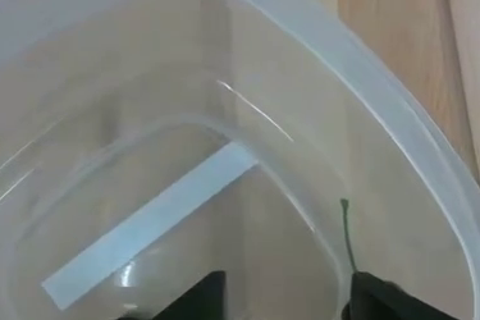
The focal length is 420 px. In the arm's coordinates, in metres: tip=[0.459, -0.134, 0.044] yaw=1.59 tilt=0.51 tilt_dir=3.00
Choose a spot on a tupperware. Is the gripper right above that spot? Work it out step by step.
Tupperware: pixel (415, 156)
Spot straight below the gripper: (279, 287)
Error right in the image: about 0.055 m
Error up in the image: about 0.052 m
Image right, in the arm's axes = (cos(yaw), sin(yaw)) = (cos(1.59), sin(1.59)) = (-0.019, 1.000)
Image up, in the arm's axes = (-sin(yaw), cos(yaw)) = (-1.000, -0.019)
Move = error right * image right + error up * image up = 0.055 * (-0.019, 1.000) + 0.052 * (-1.000, -0.019) = (-0.053, 0.054) m
Target = tip + move = (0.459, -0.134) + (-0.053, 0.054) = (0.406, -0.080) m
Distance to move = sqrt((-0.053)^2 + 0.054^2) = 0.076 m
Lined up (within 0.02 m)? 0.076 >= 0.02, so no
